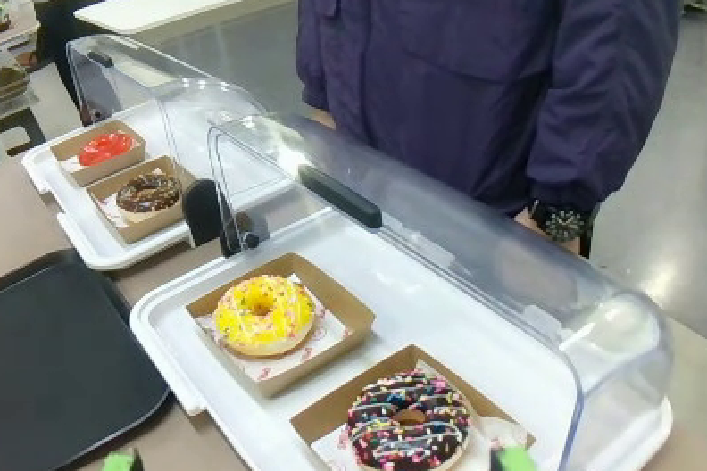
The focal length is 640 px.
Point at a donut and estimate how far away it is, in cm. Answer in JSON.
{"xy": [407, 421], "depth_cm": 46.0}
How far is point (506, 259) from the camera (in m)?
0.397
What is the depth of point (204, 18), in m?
1.765
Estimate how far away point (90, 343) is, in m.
0.650
